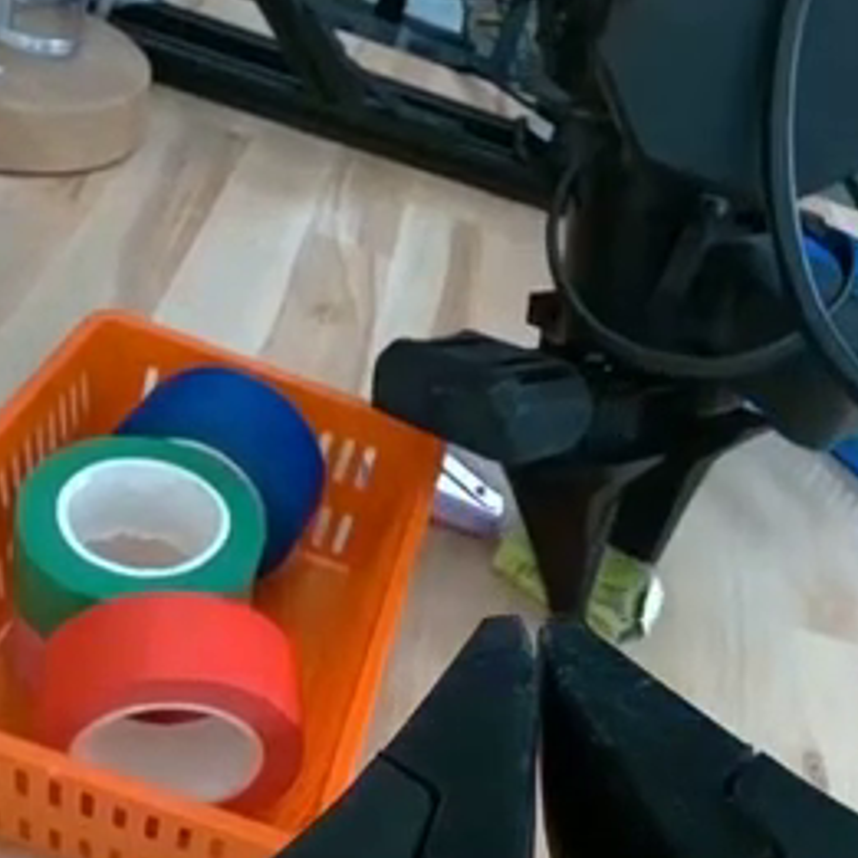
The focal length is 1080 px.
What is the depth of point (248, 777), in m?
0.241
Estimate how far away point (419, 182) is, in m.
0.590
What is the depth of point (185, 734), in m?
0.237
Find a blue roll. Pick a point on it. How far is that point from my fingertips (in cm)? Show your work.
Where the fingertips would meet: pixel (561, 677), depth ≈ 10.9 cm
Blue roll: pixel (231, 438), depth ≈ 29.3 cm
Forward = object depth - fingertip depth = 29.3 - 10.9 = 18.4 cm
Right of the fingertips ≈ -7.2 cm
Down from the fingertips ≈ -3.4 cm
Straight-line distance = √(forward² + right² + down²) = √(18.4² + (-7.2)² + (-3.4)²) = 20.0 cm
